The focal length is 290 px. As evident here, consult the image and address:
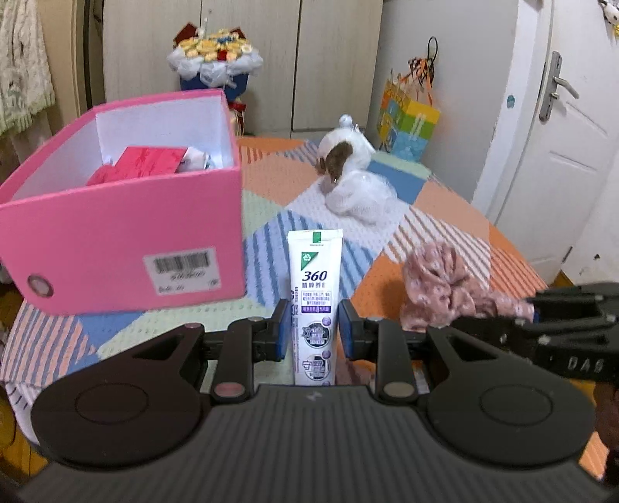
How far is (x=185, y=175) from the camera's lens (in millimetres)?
141

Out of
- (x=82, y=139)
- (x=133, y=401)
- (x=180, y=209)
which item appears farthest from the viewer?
(x=82, y=139)

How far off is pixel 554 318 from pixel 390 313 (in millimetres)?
135

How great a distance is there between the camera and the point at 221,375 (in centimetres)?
6.6

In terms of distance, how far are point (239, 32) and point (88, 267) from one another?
84.2cm

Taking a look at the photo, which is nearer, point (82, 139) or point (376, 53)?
point (82, 139)

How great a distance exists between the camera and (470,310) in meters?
0.156

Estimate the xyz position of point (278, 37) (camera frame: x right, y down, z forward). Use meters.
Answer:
(-0.118, -0.709, 0.833)

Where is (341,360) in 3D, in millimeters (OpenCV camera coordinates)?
(20, 82, 182)

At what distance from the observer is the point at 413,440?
0.042 meters

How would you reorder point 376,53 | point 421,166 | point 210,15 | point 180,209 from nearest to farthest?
1. point 180,209
2. point 421,166
3. point 210,15
4. point 376,53

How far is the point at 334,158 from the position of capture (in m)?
0.315

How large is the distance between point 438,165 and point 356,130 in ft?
1.841

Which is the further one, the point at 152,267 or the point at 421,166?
the point at 421,166

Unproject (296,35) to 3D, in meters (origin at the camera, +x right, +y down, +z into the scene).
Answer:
(-0.058, -0.729, 0.849)

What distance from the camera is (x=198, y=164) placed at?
314 mm

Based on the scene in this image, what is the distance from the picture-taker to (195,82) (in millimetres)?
627

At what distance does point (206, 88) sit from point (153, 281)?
653mm

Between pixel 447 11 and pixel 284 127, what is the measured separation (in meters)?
0.742

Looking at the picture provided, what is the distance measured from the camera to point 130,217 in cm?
14.2

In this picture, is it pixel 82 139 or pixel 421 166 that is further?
pixel 421 166

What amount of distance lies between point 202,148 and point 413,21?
91.9 centimetres

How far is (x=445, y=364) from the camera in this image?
2.67 inches
